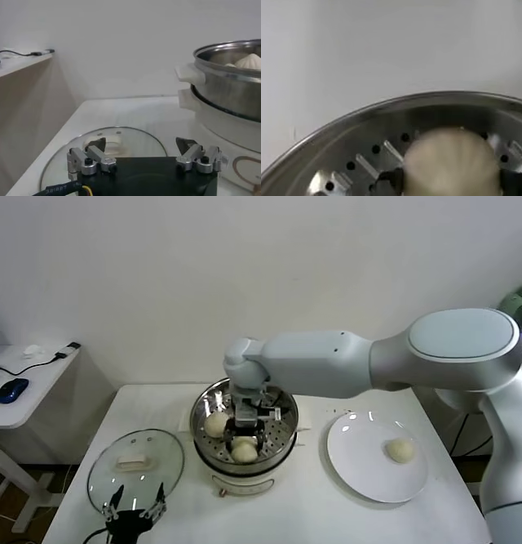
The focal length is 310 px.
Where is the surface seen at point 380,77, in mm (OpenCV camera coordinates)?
(-12, -25, 391)

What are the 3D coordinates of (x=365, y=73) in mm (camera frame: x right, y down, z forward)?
(-31, -31, 391)

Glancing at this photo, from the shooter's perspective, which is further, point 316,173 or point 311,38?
point 311,38

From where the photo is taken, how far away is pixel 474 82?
1.256 ft

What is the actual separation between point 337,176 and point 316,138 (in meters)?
0.075

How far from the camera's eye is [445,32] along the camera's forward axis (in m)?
0.388

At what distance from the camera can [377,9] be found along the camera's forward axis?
0.393 meters

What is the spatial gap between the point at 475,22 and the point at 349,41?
162 mm

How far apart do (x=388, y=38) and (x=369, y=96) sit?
3.01 inches

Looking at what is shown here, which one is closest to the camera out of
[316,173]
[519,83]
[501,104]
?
[501,104]

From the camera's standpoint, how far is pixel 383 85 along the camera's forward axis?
1.280ft

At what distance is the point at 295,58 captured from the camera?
15.63 inches

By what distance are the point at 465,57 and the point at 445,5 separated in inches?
2.82

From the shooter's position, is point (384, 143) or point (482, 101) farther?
point (384, 143)

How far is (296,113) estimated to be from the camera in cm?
39.5

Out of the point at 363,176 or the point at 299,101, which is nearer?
the point at 363,176

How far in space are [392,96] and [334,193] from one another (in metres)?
0.170

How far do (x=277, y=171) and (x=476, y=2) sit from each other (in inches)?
12.41

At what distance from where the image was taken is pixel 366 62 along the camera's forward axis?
15.43 inches

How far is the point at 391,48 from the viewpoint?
1.283ft

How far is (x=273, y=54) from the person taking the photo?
399mm

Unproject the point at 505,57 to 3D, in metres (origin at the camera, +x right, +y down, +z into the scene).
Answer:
(0.149, -0.053, 0.382)

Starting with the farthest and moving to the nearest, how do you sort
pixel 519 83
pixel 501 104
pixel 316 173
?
pixel 519 83
pixel 316 173
pixel 501 104
